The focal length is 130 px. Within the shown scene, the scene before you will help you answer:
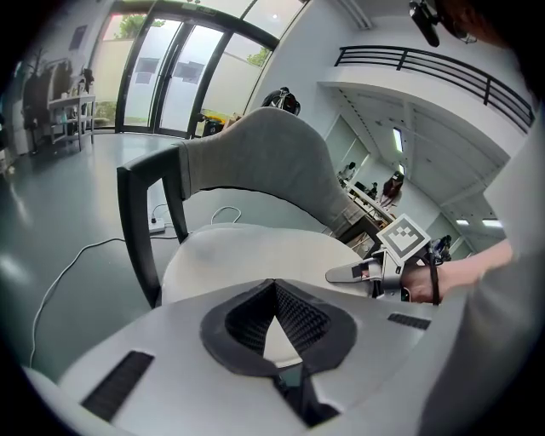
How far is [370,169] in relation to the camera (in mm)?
4552

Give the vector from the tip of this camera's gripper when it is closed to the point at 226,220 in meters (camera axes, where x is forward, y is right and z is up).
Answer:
(0.840, -0.352, 0.032)

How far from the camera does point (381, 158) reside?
13.493 feet

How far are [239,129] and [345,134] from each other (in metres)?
4.594

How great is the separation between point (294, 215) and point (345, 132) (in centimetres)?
379.7

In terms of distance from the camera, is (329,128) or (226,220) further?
(329,128)

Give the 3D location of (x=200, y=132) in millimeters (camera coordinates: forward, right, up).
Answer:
(2133, -1452, 1750)

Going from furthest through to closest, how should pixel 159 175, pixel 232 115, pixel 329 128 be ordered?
pixel 329 128, pixel 232 115, pixel 159 175

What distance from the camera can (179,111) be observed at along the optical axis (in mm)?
1684

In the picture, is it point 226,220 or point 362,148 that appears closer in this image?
point 226,220

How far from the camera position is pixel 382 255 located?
168mm

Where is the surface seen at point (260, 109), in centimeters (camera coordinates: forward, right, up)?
(29.2, -3.3, 30.1)

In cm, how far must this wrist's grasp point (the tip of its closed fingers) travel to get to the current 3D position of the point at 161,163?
20.4

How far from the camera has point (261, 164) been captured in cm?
34.6

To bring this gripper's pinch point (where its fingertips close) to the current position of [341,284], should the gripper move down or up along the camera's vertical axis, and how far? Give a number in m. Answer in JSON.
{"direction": "down", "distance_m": 0.079}

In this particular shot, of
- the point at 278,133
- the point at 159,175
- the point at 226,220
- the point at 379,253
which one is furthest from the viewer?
the point at 226,220

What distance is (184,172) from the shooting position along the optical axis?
19.1cm

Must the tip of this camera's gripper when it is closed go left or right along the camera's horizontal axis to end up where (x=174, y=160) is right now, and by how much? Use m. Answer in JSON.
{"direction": "left", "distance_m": 0.155}

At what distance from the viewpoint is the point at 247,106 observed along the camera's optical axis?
210.5cm

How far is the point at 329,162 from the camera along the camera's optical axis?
38.0 cm

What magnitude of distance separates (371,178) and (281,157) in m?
6.099

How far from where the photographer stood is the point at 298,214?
1553mm

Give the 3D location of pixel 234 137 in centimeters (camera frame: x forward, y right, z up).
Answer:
(27.1, -8.9, 19.3)

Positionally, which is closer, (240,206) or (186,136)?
(240,206)

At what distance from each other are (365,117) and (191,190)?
4761mm

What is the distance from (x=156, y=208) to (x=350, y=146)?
5.313 metres

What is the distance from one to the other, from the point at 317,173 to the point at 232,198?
3.245 ft
